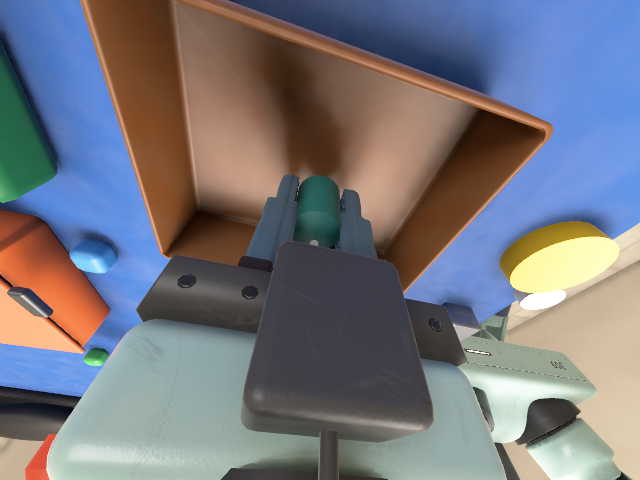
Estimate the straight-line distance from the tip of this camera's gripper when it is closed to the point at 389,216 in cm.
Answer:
7.0

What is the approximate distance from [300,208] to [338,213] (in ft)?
0.069

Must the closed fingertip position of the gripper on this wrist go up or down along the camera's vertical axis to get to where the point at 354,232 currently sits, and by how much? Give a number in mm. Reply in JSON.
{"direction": "down", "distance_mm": 23}

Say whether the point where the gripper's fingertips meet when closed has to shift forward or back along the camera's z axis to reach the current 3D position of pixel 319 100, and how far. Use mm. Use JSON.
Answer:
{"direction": "back", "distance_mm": 21}

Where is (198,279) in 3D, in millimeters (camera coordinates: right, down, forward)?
(-35, 11, 66)

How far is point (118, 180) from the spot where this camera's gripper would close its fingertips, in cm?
16.2

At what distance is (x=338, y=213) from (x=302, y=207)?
2.0 cm

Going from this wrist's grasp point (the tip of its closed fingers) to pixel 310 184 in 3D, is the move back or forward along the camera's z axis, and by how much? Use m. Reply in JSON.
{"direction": "back", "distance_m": 0.019}

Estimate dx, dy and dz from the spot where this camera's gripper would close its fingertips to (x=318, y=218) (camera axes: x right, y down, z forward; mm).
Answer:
(1, 16, -40)

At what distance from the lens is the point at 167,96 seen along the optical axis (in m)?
0.124

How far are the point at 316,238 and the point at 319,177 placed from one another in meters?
0.043

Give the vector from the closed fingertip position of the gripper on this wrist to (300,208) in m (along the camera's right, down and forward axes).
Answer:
(-0.009, 0.010, -0.034)

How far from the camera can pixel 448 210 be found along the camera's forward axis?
14.4 cm

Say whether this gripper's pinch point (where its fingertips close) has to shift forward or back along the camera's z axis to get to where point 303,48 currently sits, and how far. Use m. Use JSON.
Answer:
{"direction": "back", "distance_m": 0.037}

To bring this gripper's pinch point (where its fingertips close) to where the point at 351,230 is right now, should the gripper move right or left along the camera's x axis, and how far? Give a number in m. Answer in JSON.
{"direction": "right", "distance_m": 0.018}

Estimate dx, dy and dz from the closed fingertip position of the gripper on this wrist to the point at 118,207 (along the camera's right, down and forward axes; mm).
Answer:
(-175, -1, 45)

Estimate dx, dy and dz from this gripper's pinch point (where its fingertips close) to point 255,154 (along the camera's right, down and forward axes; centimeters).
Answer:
(-4.3, -3.2, 0.4)

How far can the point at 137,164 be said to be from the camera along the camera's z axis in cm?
11.3

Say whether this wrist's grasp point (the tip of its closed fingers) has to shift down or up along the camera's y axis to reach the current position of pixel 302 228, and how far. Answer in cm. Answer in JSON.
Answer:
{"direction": "down", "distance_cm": 2.1}

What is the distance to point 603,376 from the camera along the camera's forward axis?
1.295 m
